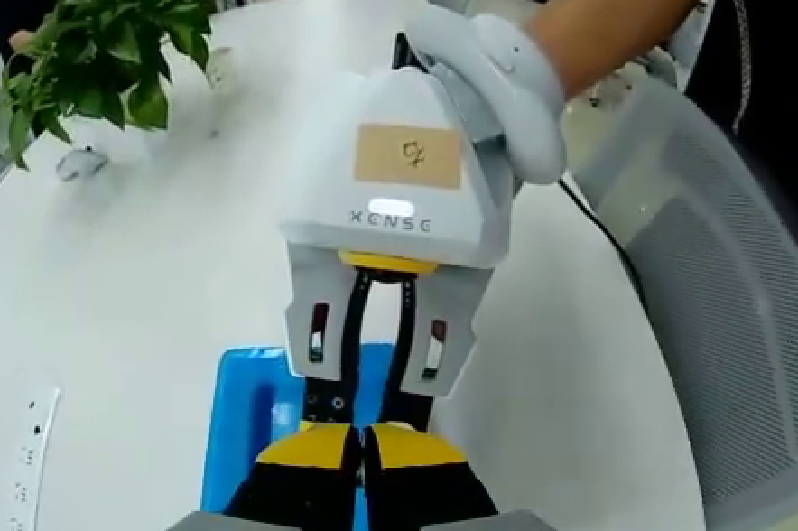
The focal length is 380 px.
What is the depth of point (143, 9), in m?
0.367
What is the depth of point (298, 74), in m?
0.674
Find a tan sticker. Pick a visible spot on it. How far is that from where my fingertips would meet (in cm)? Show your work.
Where the fingertips would meet: pixel (369, 431), depth ≈ 11.6 cm
Tan sticker: pixel (408, 154), depth ≈ 8.8 cm
Forward = object depth - fingertip depth = 8.8 - 11.6 = -2.8 cm
Right of the fingertips ≈ 0.8 cm
Down from the fingertips ≈ -8.2 cm
Distance = √(forward² + right² + down²) = √((-2.8)² + 0.8² + (-8.2)²) = 8.7 cm
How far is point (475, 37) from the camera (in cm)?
8.2
